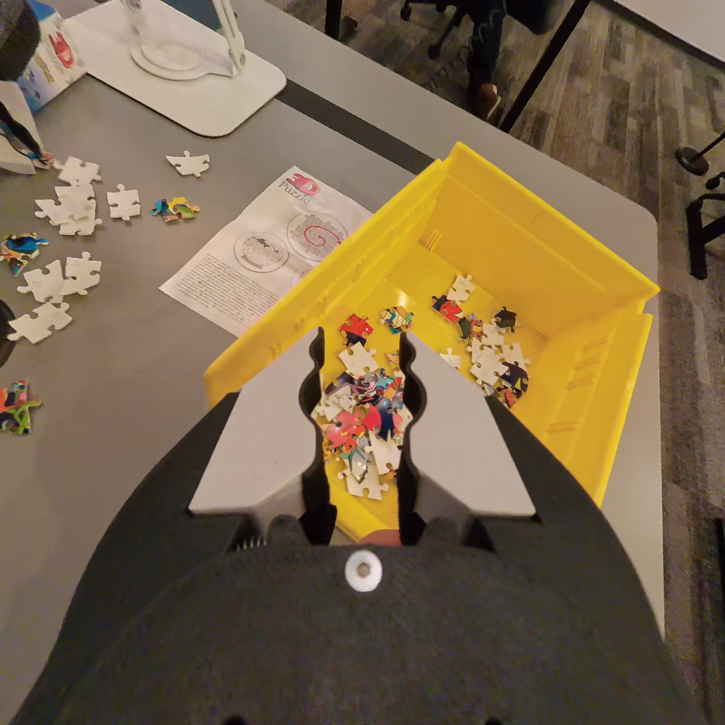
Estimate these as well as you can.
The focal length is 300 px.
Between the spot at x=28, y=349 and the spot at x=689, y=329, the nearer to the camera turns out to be the spot at x=28, y=349.
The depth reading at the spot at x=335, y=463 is 0.243m.
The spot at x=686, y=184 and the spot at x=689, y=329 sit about 1.242m from each other.
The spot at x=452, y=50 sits 1.890m from the camera.
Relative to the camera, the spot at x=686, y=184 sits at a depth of 1.984m.
